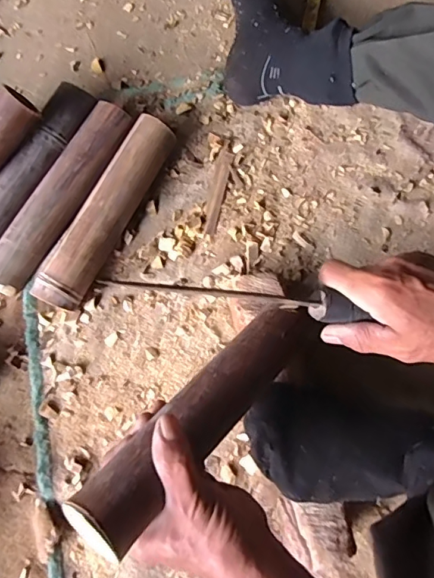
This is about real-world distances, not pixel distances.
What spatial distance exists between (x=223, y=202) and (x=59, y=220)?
0.212 metres

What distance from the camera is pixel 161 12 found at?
695 mm

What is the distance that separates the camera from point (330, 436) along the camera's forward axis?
49.3 centimetres

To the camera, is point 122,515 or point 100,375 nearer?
point 122,515

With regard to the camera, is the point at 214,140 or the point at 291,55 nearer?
the point at 291,55

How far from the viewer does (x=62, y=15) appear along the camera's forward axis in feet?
2.310

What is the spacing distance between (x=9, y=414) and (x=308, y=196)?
46.2 cm

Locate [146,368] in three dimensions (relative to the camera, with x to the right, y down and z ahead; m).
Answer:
(-0.085, 0.093, 0.600)

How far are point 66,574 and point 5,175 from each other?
463 millimetres

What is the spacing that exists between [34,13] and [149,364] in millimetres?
574

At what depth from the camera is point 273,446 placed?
49.6 cm

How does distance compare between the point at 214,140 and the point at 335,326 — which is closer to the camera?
the point at 335,326

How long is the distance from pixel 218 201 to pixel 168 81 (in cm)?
20.3

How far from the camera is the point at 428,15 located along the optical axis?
47.8 centimetres

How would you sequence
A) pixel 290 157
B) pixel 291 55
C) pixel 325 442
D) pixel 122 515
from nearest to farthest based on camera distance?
1. pixel 122 515
2. pixel 325 442
3. pixel 291 55
4. pixel 290 157

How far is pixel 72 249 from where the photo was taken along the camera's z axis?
0.573m

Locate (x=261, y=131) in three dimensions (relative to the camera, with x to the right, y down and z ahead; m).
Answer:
(0.063, -0.223, 0.643)

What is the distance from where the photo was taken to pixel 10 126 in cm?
56.0

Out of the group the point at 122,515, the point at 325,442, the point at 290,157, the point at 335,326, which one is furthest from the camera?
the point at 290,157

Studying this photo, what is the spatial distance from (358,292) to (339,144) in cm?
33.4

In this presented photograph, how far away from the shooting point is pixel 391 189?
617 mm

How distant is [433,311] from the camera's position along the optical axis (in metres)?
0.353

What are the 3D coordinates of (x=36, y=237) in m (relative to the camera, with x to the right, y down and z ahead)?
(-0.222, -0.066, 0.587)
